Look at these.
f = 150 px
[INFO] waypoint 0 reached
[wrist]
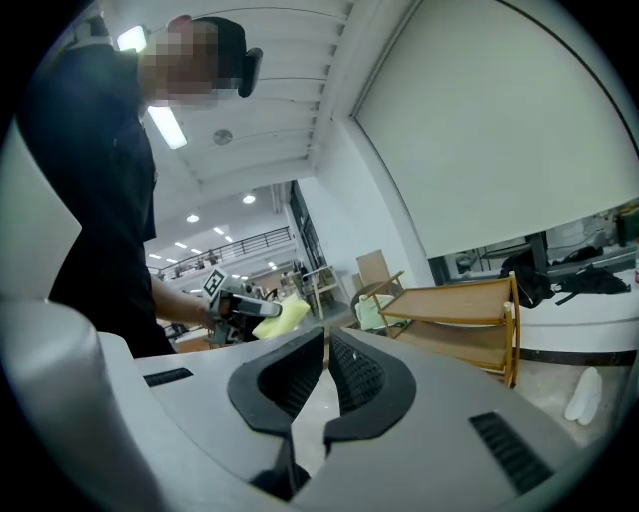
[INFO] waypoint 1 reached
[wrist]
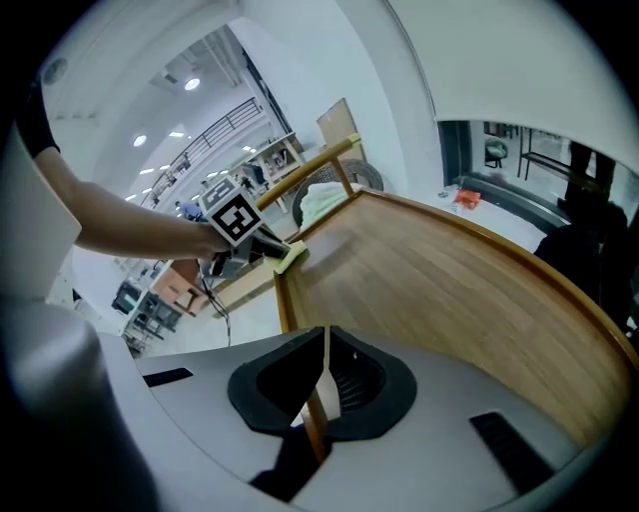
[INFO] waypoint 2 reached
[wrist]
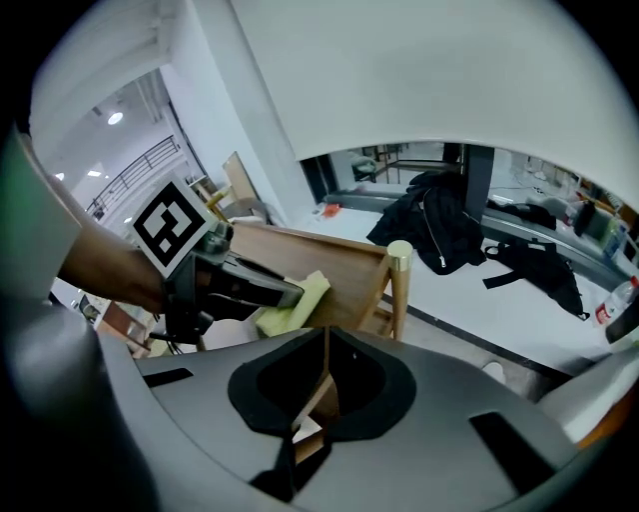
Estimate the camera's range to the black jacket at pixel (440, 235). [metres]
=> Maybe 0.45 m.
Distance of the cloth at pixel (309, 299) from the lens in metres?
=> The cloth at pixel (309, 299) sits about 0.17 m away.
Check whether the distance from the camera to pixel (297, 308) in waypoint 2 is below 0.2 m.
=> yes
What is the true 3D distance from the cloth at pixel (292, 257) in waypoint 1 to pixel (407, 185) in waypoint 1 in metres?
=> Approximately 0.61 m.
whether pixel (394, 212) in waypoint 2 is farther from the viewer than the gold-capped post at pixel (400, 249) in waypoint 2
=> yes
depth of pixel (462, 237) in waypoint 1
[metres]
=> 0.16 m.
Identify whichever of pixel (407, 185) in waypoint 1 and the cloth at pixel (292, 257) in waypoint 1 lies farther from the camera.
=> Pixel (407, 185) in waypoint 1 is farther.
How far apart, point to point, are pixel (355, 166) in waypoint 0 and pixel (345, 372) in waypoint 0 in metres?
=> It comes to 1.74 m.
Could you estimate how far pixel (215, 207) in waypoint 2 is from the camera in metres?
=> Its depth is about 0.51 m.
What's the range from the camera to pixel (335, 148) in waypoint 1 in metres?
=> Estimated at 0.30 m.
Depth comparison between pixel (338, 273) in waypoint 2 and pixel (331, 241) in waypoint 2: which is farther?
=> The farther one is pixel (331, 241) in waypoint 2.
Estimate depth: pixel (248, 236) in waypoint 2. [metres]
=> It's about 0.42 m away.
